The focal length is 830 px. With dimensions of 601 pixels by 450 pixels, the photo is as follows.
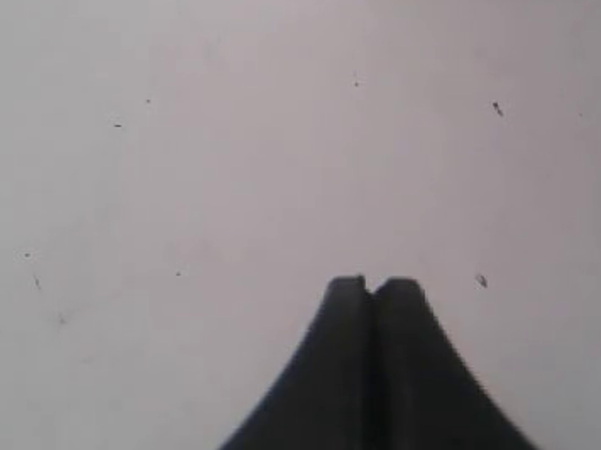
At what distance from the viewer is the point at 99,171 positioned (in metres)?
0.30

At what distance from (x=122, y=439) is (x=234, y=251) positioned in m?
0.06

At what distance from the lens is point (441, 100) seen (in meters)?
0.30

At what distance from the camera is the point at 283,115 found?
0.31 metres

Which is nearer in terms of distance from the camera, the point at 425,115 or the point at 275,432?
the point at 275,432

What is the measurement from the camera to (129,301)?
0.26 metres

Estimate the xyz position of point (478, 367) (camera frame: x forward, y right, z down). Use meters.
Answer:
(0.235, 0.049, 0.039)

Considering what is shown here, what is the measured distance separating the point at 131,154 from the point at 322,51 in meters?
0.09

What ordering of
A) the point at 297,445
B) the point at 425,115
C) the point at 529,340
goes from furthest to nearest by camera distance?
the point at 425,115
the point at 529,340
the point at 297,445

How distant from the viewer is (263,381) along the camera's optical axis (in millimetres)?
239

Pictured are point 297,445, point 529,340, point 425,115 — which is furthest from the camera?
point 425,115

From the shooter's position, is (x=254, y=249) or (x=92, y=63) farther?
(x=92, y=63)

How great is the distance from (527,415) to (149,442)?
99mm

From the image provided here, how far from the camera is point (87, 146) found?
0.998ft

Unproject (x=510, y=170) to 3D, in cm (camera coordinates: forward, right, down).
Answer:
(27.9, 7.1, -1.8)

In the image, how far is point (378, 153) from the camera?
29.0cm

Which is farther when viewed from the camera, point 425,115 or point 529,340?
point 425,115

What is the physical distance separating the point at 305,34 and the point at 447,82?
0.210 feet

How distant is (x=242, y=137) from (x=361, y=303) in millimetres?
199

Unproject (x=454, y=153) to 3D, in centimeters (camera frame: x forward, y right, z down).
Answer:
(28.6, 5.4, -2.5)

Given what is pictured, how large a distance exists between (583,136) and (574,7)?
72 millimetres

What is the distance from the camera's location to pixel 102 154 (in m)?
0.30

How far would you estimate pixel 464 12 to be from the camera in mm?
333
